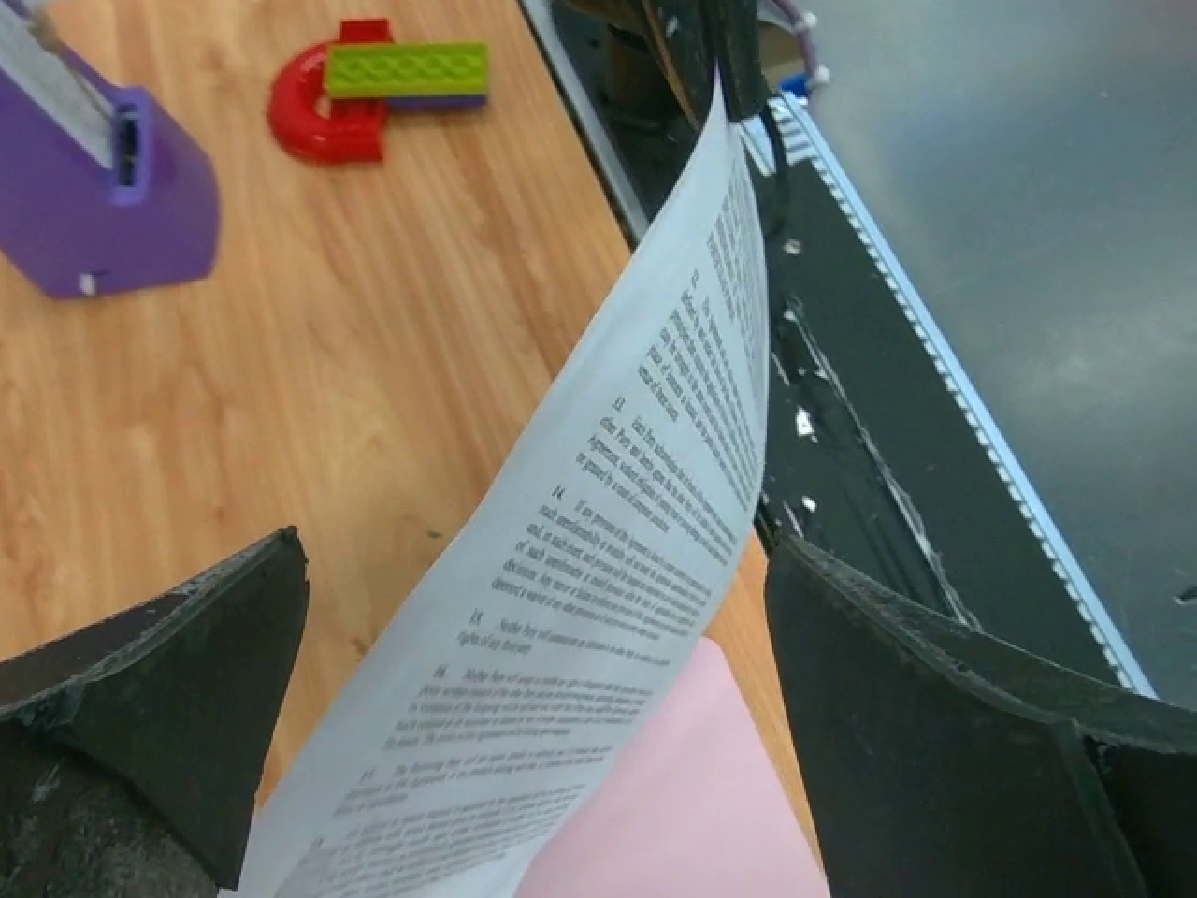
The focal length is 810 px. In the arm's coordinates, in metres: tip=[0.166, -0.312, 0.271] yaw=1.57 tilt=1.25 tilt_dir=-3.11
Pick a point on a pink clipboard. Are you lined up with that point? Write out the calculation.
Pink clipboard: at (683, 831)
Where the gripper would land, going straight down: (589, 678)
Gap right in the picture ≈ 0.042 m
Gap up in the picture ≈ -0.067 m
Picture right, in the arm's axes = (cos(yaw), sin(yaw)) = (cos(1.57), sin(1.57)) = (0.001, 1.000)
Picture up, in the arm's axes = (-sin(yaw), cos(yaw)) = (-1.000, 0.001)
Move = gap right · picture right + gap up · picture up = 0.042 · (0.001, 1.000) + (-0.067) · (-1.000, 0.001) = (0.067, 0.042) m
Goal = tip + move = (0.166, -0.312) + (0.067, 0.042) = (0.233, -0.270) m
Distance to move = √(0.067² + 0.042²) = 0.079 m
Lined up (within 0.02 m)? 0.079 ≥ 0.02, so no
